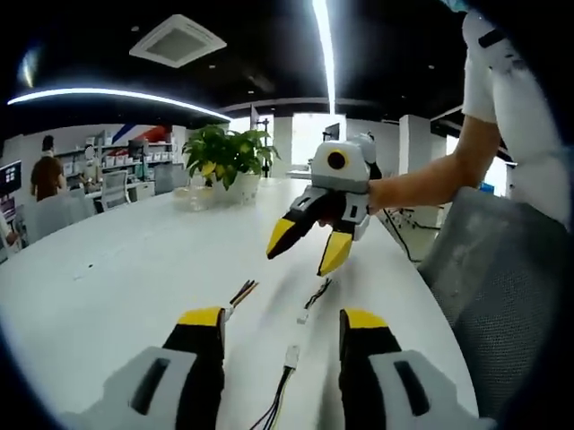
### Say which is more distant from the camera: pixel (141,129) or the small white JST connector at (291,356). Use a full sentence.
Between pixel (141,129) and the small white JST connector at (291,356), the object deeper in the scene is pixel (141,129).

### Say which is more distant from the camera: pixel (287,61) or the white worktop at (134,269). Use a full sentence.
Between pixel (287,61) and the white worktop at (134,269), the object deeper in the scene is pixel (287,61).

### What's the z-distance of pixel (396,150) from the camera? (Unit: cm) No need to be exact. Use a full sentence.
In camera coordinates, pixel (396,150) has a depth of 465cm.

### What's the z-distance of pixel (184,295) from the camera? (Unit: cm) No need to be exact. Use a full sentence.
The z-distance from the camera to pixel (184,295) is 21cm.

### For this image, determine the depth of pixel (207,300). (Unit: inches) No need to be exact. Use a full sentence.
Relative to the camera, pixel (207,300) sits at a depth of 8in.

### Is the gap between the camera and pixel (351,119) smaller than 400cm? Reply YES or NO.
NO

